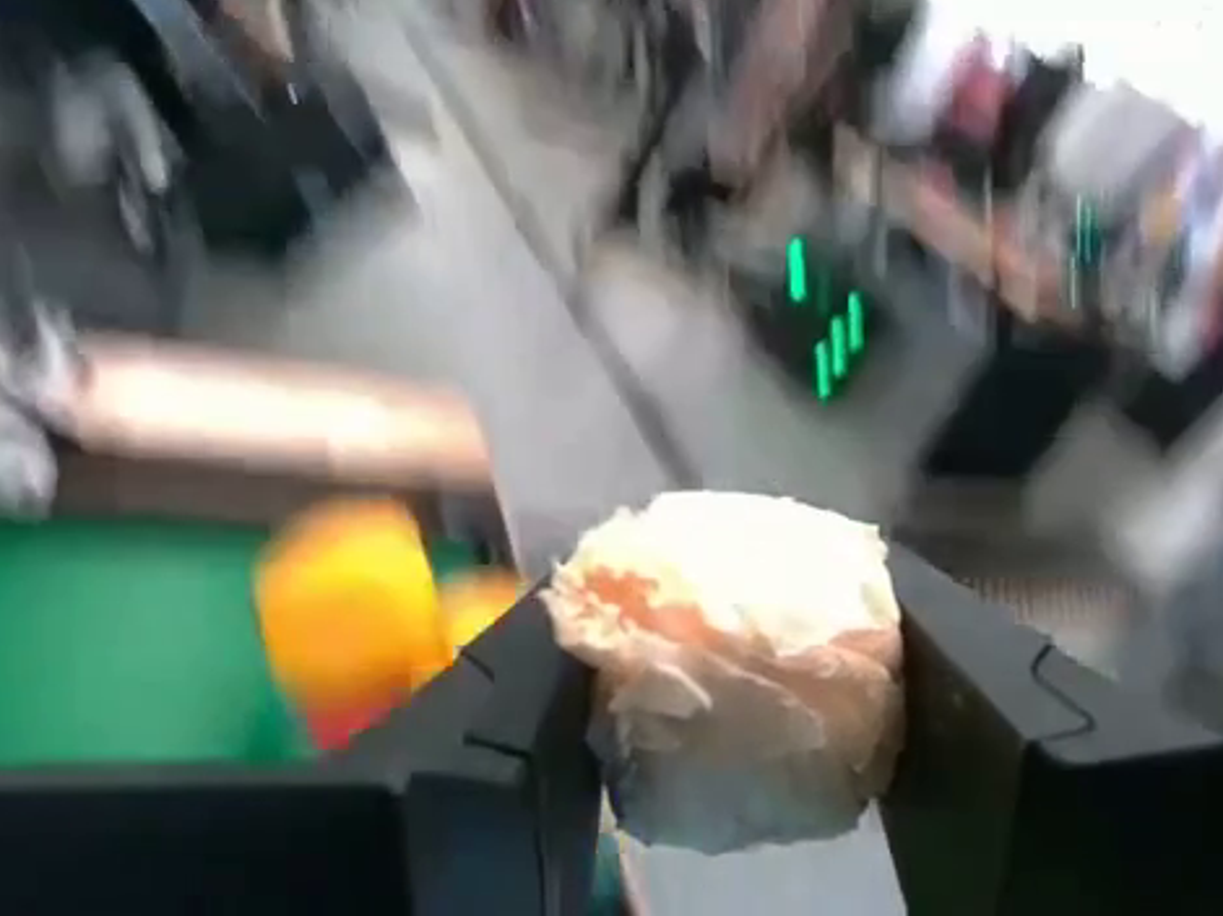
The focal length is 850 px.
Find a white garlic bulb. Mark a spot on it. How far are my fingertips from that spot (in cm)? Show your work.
Where the fingertips would meet: at (696, 587), depth ≈ 10.9 cm
White garlic bulb: at (737, 662), depth ≈ 8.1 cm
Forward = object depth - fingertip depth = 8.1 - 10.9 = -2.8 cm
Right of the fingertips ≈ 0.1 cm
Down from the fingertips ≈ 0.2 cm
Distance = sqrt(forward^2 + right^2 + down^2) = sqrt((-2.8)^2 + 0.1^2 + 0.2^2) = 2.8 cm
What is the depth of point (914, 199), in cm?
311.5
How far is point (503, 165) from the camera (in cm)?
374.1
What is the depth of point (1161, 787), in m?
0.05
